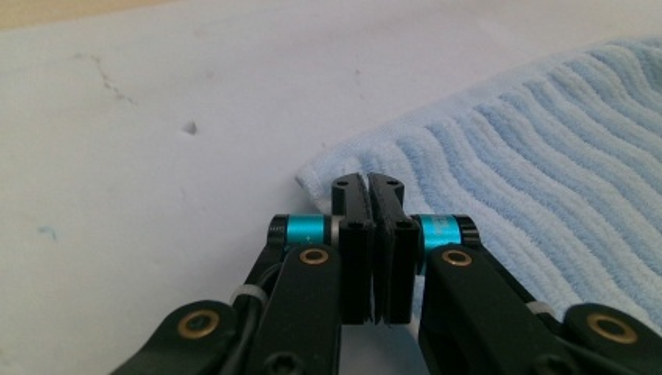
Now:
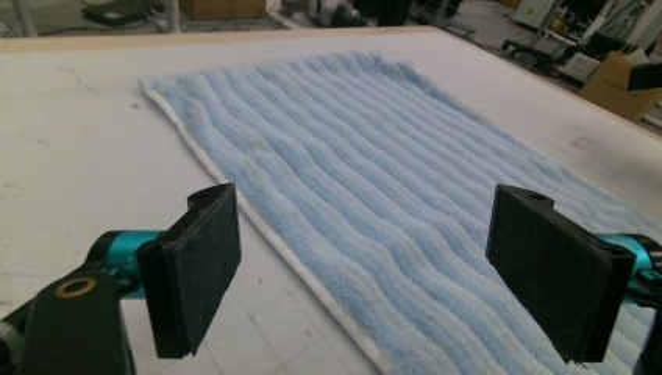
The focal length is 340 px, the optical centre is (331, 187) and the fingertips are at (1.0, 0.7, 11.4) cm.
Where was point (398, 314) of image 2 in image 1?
out of view
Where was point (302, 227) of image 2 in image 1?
out of view
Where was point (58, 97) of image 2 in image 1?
[75, 120]
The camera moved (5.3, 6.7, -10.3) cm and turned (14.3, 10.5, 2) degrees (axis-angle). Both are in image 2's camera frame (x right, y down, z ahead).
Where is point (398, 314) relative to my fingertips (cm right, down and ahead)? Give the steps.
Same point in image 1: out of view, so can't triangulate
Depth ≈ 15.6 cm
Right of the camera = (x - centre x) × depth / focal length = (398 - 331) × 15.6 / 340 = 3.1 cm
Down from the camera = (y - centre y) × depth / focal length = (314 - 187) × 15.6 / 340 = 5.8 cm
Offset = (right, down, depth) - fingertips = (3.1, 5.8, 15.6) - (1.0, 0.7, 11.4) = (2.1, 5.1, 4.2) cm
If I closed now, would that point be between the fingertips? no
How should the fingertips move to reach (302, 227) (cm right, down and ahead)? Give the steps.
Same point in image 1: out of view, so can't triangulate
Depth ≈ 18.2 cm
Right of the camera = (x - centre x) × depth / focal length = (302 - 331) × 18.2 / 340 = -1.6 cm
Down from the camera = (y - centre y) × depth / focal length = (227 - 187) × 18.2 / 340 = 2.1 cm
Offset = (right, down, depth) - fingertips = (-1.6, 2.1, 18.2) - (1.0, 0.7, 11.4) = (-2.6, 1.4, 6.8) cm
If I closed now, would that point be between the fingertips? no
